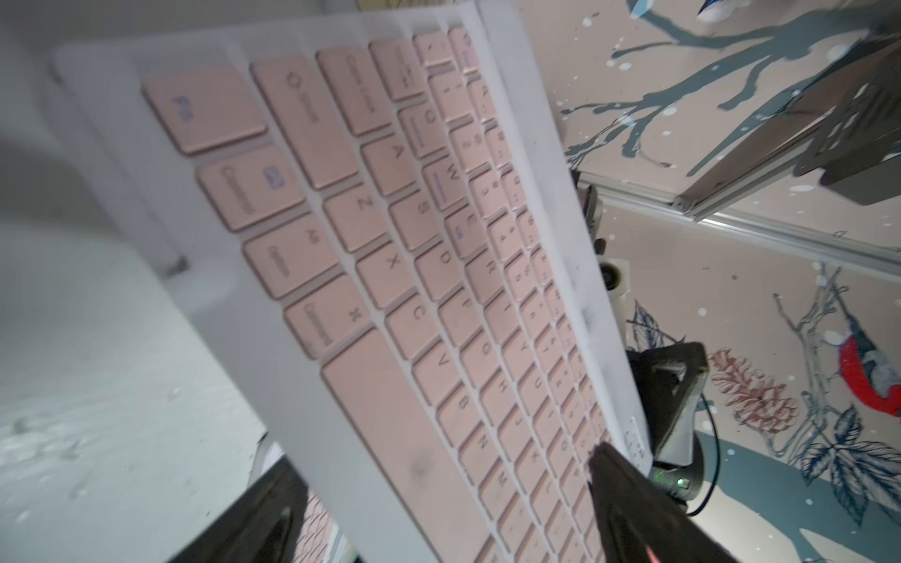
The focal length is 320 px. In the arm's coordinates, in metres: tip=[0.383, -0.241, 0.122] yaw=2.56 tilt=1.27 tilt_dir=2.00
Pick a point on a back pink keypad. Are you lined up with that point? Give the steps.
Back pink keypad: pixel (401, 266)
Where the gripper would land if lowered vertically: (447, 453)
Error right in the picture: about 0.034 m (measured parallel to the ground, though from here the point appears left of the landing spot)
Error up in the picture: about 0.034 m
Picture right, in the arm's axes = (cos(yaw), sin(yaw)) = (cos(2.56), sin(2.56)) = (-0.836, 0.549)
Picture up, in the arm's axes = (-sin(yaw), cos(yaw)) = (-0.549, -0.836)
Move = error right * picture right + error up * picture up = 0.034 * (-0.836, 0.549) + 0.034 * (-0.549, -0.836) = (-0.047, -0.010) m
Target = tip + move = (0.383, -0.241) + (-0.047, -0.010) = (0.336, -0.251) m
Distance to move = sqrt((-0.047)^2 + (-0.010)^2) = 0.048 m
Lined up (within 0.02 m)? 0.048 >= 0.02, so no
